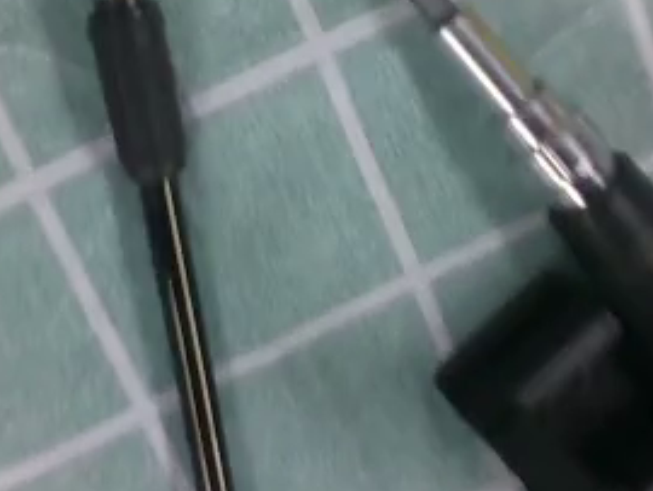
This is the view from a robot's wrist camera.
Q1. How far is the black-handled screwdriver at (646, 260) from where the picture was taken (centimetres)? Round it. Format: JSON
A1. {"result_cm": 22}

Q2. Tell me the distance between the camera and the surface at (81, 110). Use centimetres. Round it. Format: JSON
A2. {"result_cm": 22}

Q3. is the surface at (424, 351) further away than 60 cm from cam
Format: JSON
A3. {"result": false}

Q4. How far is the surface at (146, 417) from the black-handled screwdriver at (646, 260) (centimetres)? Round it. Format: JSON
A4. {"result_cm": 8}

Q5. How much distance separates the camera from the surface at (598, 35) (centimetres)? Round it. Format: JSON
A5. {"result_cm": 23}

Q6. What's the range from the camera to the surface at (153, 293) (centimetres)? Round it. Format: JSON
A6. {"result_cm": 22}

